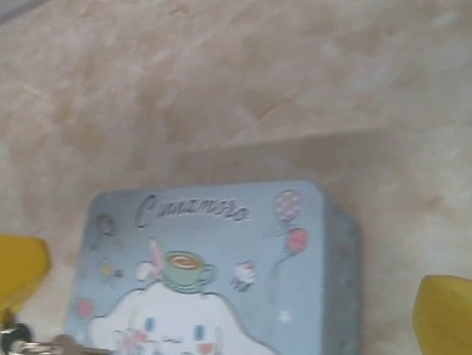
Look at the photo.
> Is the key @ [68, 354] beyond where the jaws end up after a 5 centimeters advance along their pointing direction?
yes
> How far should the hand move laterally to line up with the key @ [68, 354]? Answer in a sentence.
The horizontal offset in the image from the tool tip to the key @ [68, 354] is 7.4 centimeters to the left.
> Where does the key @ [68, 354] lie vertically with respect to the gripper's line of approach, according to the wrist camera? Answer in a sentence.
The up/down move of the end effector in its own frame that lines it up with the key @ [68, 354] is 18.6 centimeters down.
